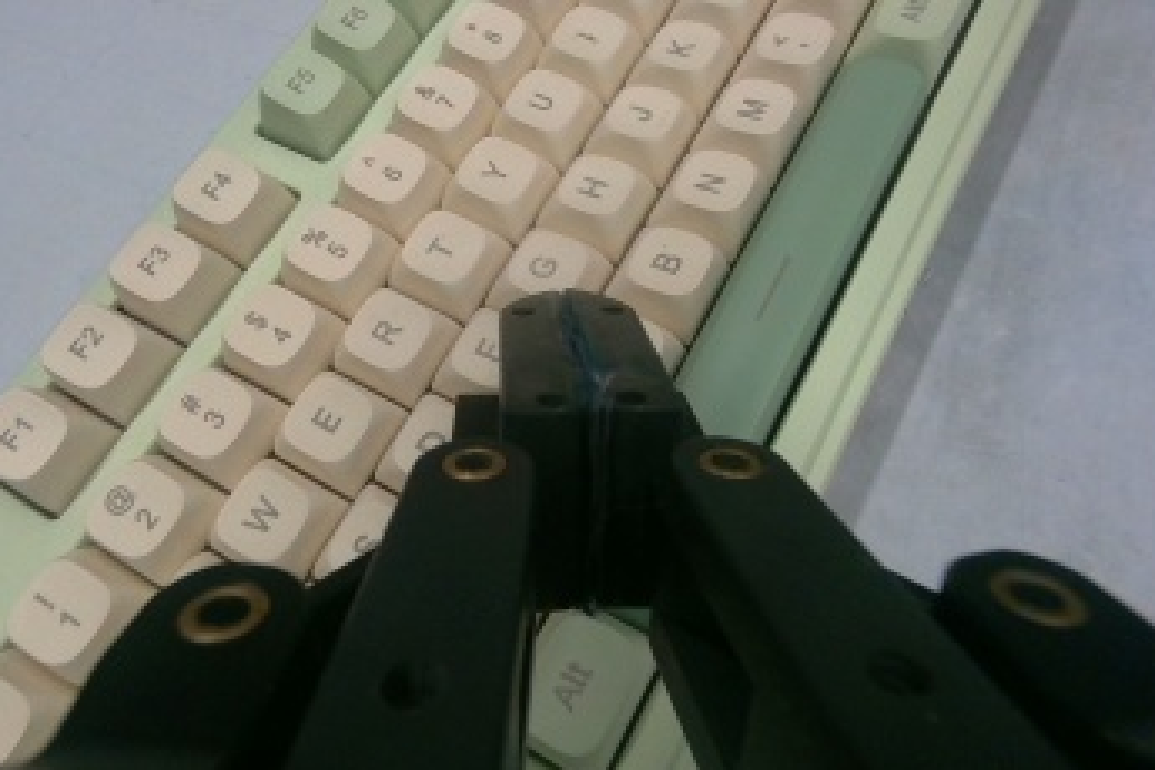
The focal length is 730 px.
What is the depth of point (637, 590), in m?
0.090
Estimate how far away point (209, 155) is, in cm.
14.1
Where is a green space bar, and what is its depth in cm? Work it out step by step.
Pixel: (741, 366)
Edge pixels: (762, 222), (849, 266)
Size in pixels = sqrt((849 - 762)**2 + (266 - 222)**2) = 97 px
Real size ~ 1.7 cm
Distance = focal length * real size / size in pixels = 730 * 1.7 / 97 = 12.8 cm
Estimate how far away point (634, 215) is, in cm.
13.4
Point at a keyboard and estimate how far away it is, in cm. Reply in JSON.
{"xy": [691, 159], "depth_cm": 13.4}
